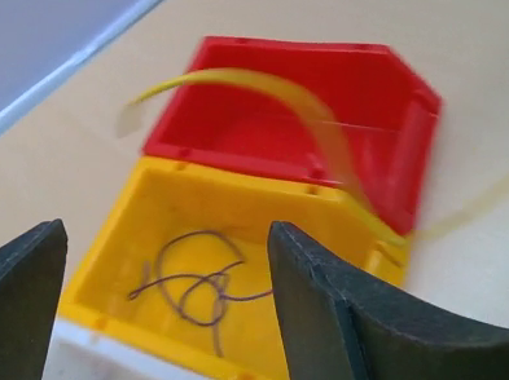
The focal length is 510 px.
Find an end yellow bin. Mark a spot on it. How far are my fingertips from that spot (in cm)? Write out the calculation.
Where the fingertips would meet: at (166, 230), depth ≈ 14.9 cm
End yellow bin: at (172, 199), depth ≈ 36.3 cm
Forward = object depth − fingertip depth = 36.3 − 14.9 = 21.4 cm
Right of the fingertips ≈ -0.4 cm
Down from the fingertips ≈ 0.1 cm
Distance = √(forward² + right² + down²) = √(21.4² + (-0.4)² + 0.1²) = 21.4 cm
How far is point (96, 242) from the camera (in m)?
0.316
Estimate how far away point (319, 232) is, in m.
0.316
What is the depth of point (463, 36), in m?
0.428
